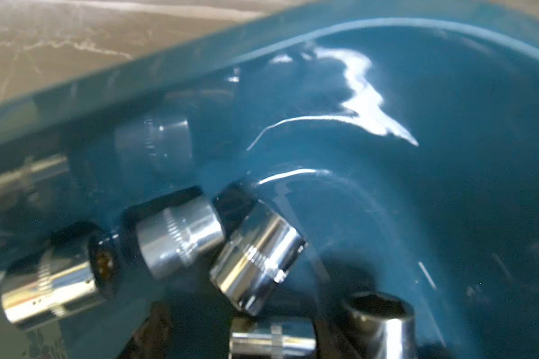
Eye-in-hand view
1. Using only one horizontal arrow key, which one, left or right, walks a crosshair from the short socket at x=178, y=235 onto the shiny socket at x=265, y=244?
right
2. If a scanner swept across the photo starting from its left edge, which would it reach first, the shiny socket at x=265, y=244 or the short socket at x=178, y=235?
the short socket
